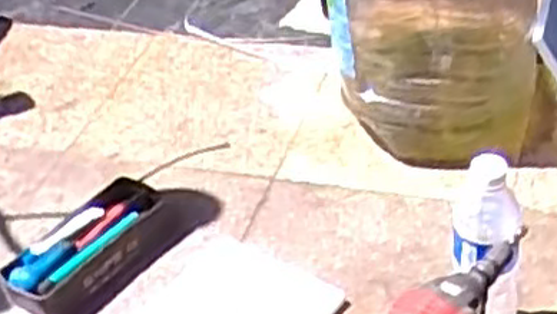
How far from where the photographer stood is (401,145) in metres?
1.16

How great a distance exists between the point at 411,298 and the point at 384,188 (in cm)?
50.3

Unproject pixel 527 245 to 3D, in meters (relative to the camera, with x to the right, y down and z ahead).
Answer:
(0.286, 0.102, 1.044)

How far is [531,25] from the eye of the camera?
1122mm

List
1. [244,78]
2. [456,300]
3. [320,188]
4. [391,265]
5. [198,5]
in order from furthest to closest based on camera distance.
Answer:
[198,5], [244,78], [320,188], [391,265], [456,300]

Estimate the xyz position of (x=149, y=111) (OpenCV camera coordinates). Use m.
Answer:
(-0.174, -0.062, 1.286)

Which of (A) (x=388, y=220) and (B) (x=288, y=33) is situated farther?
(B) (x=288, y=33)

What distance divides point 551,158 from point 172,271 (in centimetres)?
49.4

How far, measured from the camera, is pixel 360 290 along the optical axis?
3.357 ft

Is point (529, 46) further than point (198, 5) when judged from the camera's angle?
No

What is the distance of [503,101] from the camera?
43.88 inches

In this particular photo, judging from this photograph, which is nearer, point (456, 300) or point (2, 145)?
point (456, 300)

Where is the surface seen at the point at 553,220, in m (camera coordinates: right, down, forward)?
(0.325, 0.074, 1.072)

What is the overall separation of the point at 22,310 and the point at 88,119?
1.119 feet

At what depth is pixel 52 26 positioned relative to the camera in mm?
1482

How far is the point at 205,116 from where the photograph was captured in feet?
4.44

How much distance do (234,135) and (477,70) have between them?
0.34m

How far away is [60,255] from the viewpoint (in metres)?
1.04

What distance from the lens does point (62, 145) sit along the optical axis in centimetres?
125.5

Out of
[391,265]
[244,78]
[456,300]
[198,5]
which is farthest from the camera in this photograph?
[198,5]

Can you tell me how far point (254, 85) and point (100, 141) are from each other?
223 mm

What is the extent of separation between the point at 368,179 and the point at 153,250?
11.20 inches

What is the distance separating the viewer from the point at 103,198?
1107 millimetres
